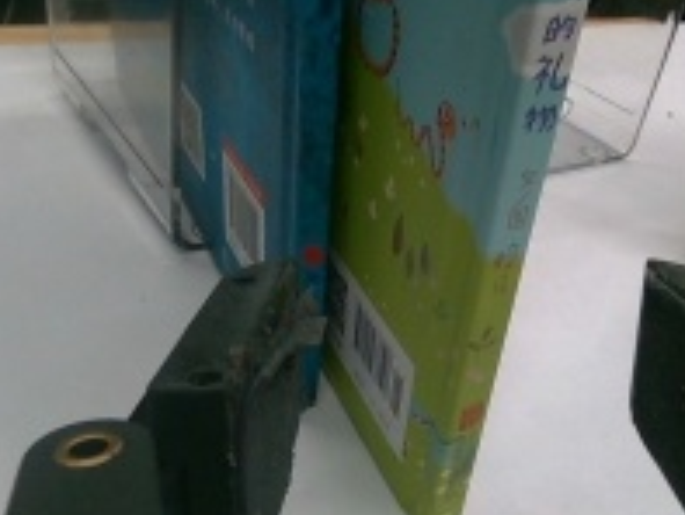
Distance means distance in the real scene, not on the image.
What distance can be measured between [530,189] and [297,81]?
0.186 feet

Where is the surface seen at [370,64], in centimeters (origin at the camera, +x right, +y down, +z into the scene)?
(0.6, -3.8, 14.9)

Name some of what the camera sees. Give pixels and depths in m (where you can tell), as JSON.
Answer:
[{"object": "blue book", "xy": [241, 50], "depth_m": 0.181}, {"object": "clear bookend", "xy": [102, 67]}]

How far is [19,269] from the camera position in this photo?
0.797 ft

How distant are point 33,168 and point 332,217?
0.528ft

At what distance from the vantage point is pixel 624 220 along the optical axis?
322mm

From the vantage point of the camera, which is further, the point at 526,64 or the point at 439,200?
the point at 439,200

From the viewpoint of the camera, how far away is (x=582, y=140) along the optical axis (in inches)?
15.00

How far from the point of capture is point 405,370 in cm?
16.5

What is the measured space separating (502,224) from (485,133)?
0.051 ft

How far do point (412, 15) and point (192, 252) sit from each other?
0.150 m

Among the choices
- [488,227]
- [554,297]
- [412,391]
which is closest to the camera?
[488,227]

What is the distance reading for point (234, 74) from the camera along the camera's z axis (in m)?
0.188

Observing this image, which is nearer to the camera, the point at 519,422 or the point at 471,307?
the point at 471,307

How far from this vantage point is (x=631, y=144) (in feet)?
1.222

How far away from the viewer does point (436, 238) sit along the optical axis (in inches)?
5.49

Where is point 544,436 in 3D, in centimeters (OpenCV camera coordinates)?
(5.7, 5.1, 20.8)

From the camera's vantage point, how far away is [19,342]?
21.6 centimetres
